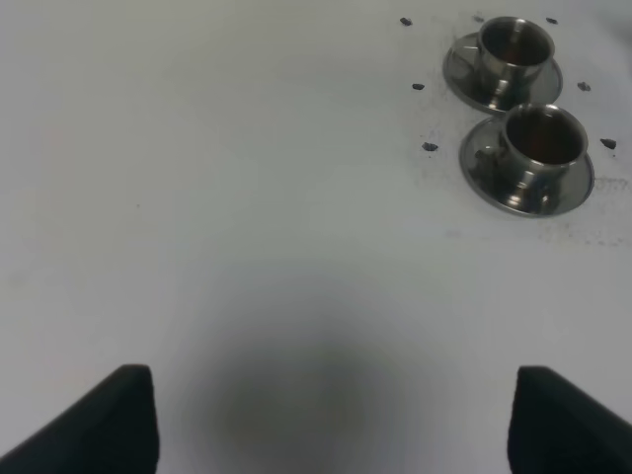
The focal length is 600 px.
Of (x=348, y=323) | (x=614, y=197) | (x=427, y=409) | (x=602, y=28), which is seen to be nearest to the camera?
(x=427, y=409)

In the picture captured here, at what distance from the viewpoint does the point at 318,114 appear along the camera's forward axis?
0.452m

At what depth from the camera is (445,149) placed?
44.1cm

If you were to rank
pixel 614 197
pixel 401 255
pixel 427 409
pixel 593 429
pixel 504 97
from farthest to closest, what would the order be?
1. pixel 504 97
2. pixel 614 197
3. pixel 401 255
4. pixel 427 409
5. pixel 593 429

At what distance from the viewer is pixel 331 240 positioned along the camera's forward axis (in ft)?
1.287

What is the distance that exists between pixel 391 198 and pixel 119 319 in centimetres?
19.2

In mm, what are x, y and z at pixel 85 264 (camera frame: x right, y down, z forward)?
(-145, 14, 371)

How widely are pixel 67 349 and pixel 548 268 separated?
29.8cm

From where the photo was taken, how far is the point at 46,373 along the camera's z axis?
0.334m

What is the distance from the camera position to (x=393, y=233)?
0.398m

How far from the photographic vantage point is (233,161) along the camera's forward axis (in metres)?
0.422

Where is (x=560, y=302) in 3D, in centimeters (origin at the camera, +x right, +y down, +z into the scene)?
(15.0, 3.9, 37.8)

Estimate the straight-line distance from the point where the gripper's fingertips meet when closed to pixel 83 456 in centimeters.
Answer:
5.2

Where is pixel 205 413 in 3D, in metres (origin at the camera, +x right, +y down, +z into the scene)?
(-0.063, 0.094, 0.328)

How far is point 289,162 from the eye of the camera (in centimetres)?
42.5

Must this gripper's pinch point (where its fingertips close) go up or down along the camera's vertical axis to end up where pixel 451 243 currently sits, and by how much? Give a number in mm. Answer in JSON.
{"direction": "up", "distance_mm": 28}

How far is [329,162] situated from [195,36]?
0.166 m

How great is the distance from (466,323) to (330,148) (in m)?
0.158

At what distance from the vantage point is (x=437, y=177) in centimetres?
42.6

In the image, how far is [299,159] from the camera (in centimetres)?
42.7

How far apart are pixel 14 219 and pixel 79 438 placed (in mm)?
339

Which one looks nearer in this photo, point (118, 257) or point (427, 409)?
point (427, 409)

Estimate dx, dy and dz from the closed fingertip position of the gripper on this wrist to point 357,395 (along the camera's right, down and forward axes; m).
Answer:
(0.017, 0.057, 0.215)

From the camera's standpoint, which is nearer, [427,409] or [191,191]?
[427,409]

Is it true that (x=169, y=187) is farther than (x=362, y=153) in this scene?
No

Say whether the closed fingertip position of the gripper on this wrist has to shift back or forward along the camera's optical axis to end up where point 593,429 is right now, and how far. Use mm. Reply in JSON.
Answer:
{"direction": "back", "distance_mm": 29}

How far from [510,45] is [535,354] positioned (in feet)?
0.809
